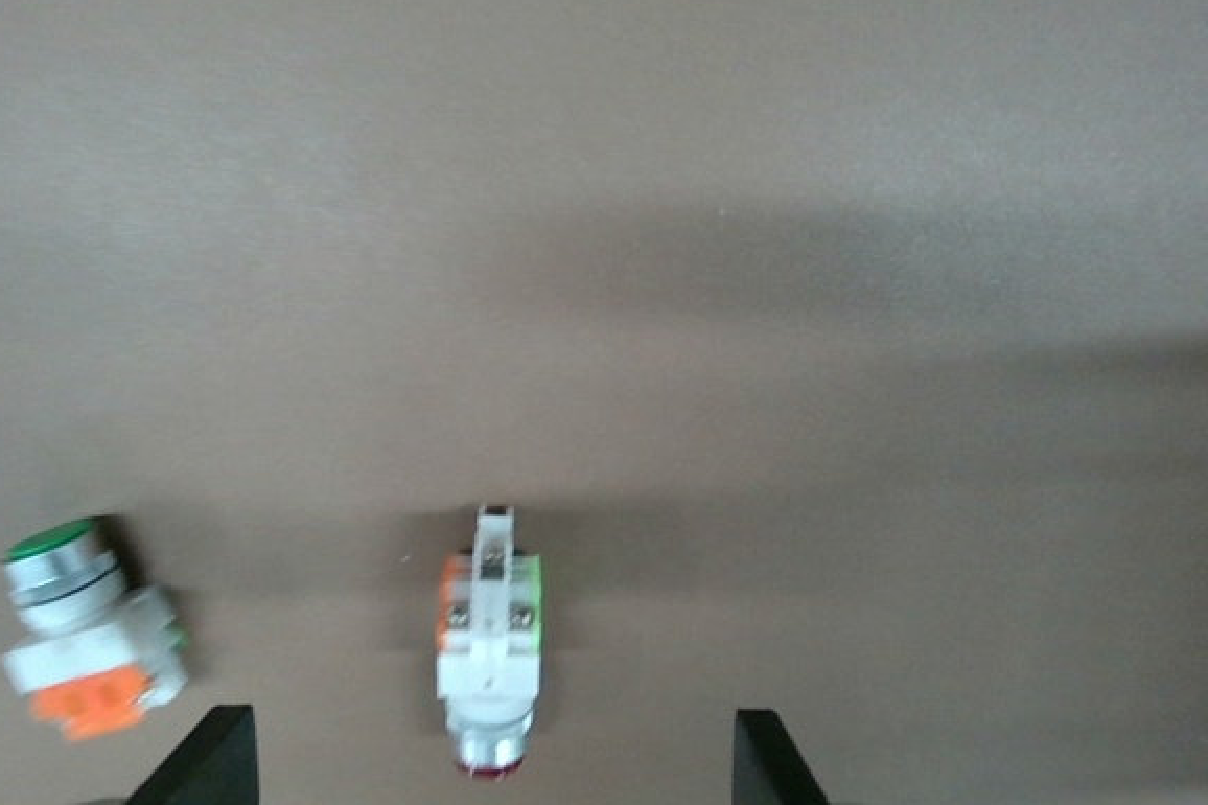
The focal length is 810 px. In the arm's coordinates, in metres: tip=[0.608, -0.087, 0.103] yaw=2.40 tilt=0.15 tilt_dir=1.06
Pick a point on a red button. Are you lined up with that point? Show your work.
Red button: at (492, 649)
Going straight down, the gripper lands at: (501, 606)
Gap right in the image ≈ -0.003 m
Gap up in the image ≈ -0.014 m
Image right, in the arm's axes = (cos(yaw), sin(yaw)) = (cos(2.40), sin(2.40)) = (-0.737, 0.675)
Image up, in the arm's axes = (-sin(yaw), cos(yaw)) = (-0.675, -0.737)
Move = gap right * image right + gap up * image up = -0.003 * (-0.737, 0.675) + (-0.014) * (-0.675, -0.737) = (0.012, 0.008) m
Target = tip + move = (0.608, -0.087) + (0.012, 0.008) = (0.620, -0.079) m
Length of the move = sqrt(0.012^2 + 0.008^2) = 0.014 m
Lined up (within 0.02 m)? 0.014 < 0.02, so yes
